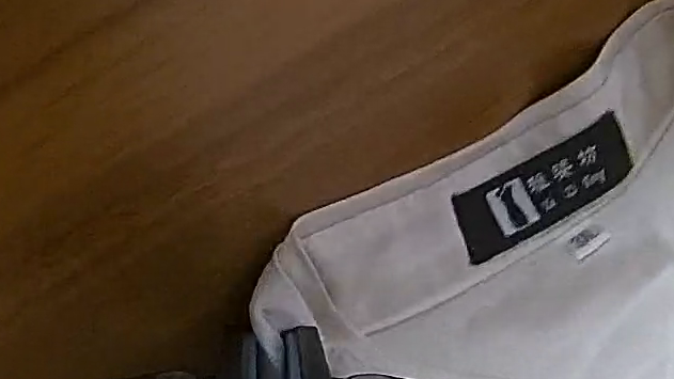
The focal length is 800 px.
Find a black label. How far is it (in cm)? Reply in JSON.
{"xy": [519, 204], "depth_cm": 18.9}
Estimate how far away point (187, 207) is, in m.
0.144
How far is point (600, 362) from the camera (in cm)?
16.3
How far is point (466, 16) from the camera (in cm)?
16.6
